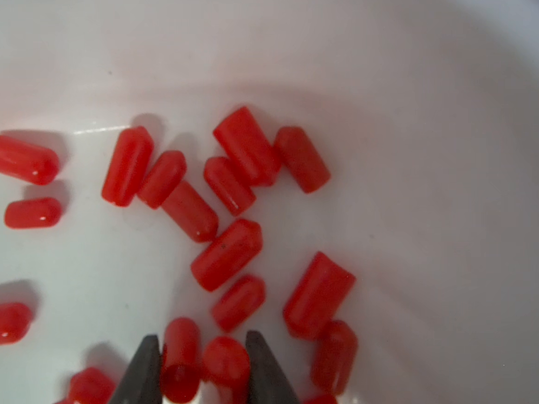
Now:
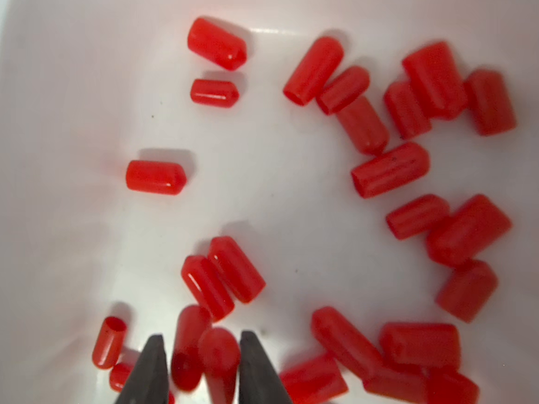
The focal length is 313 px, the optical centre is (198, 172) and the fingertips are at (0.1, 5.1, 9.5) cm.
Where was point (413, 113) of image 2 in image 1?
[234, 188]
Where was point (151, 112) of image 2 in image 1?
out of view
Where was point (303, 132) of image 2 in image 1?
[140, 229]
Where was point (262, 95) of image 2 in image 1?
[89, 200]
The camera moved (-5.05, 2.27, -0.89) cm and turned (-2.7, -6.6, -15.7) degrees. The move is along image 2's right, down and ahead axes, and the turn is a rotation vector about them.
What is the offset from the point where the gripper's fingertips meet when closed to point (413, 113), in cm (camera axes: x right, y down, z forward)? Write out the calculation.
Match in image 1: (234, 188)
Lens distortion: small
Without the rotation = (234, 188) rotated by (2.7, 6.6, 15.7) degrees = (267, 188)
Disparity in x = 267 - 413 = -146 px
Pixels from centre = 267 - 198 = 69 px
Depth = (focal length * move right - pixels from centre * move ahead) / disparity = (313 * (-5.05) - 69 * (-0.89)) / (-146) = (-1580.65 - (-61.41)) / (-146) = -1519.24 / (-146) = 10.4 cm
Right of the camera ≈ 7.2 cm
Down from the camera ≈ -1.8 cm
Offset = (right, down, depth) - fingertips = (7.2, -1.8, 10.4) - (0.1, 5.1, 9.5) = (7.1, -6.9, 0.9) cm
Is that point where the fingertips would close? no
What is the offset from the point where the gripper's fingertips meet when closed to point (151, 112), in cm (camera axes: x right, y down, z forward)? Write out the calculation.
Match in image 1: out of view, so can't triangulate
Depth ≈ 13.3 cm
Right of the camera = (x - centre x) * depth / focal length = (151 - 198) * 13.3 / 313 = -2.0 cm
Down from the camera = (y - centre y) * depth / focal length = (112 - 172) * 13.3 / 313 = -2.5 cm
Offset = (right, down, depth) - fingertips = (-2.0, -2.5, 13.3) - (0.1, 5.1, 9.5) = (-2.1, -7.6, 3.8) cm
Is that point where the fingertips would close? no
